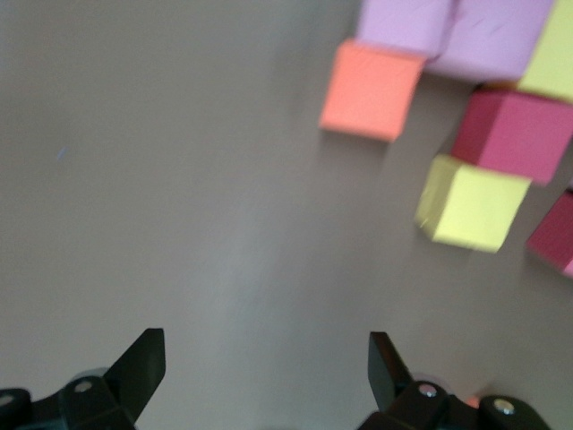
[request] Is the orange block at (372, 80) more than 5 inches wide, edge to edge?
[reply] no
